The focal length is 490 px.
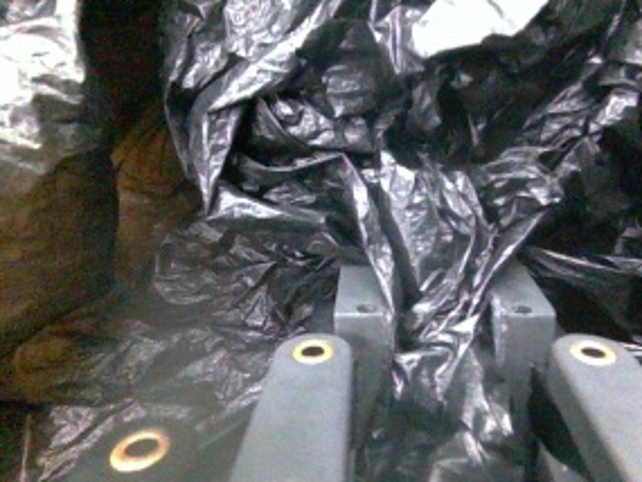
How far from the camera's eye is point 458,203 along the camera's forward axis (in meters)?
0.100

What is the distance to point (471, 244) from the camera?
0.097m

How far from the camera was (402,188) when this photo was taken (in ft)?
0.338

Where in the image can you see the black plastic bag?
[442,302]

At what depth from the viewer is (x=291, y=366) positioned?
76 millimetres

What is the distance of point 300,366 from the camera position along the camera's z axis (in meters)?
0.075
